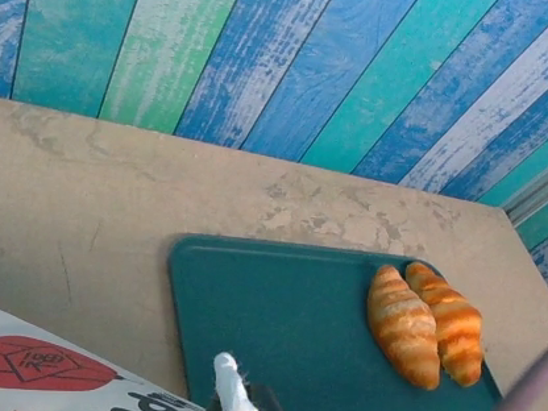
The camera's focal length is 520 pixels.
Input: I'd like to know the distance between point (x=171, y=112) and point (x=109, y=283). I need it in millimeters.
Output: 249 mm
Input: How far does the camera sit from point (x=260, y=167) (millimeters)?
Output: 656 mm
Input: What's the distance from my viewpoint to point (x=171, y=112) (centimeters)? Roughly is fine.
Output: 62 cm
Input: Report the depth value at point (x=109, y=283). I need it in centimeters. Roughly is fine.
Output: 44 cm
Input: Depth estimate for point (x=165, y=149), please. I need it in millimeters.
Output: 590 mm
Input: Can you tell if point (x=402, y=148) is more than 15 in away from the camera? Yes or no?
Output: Yes
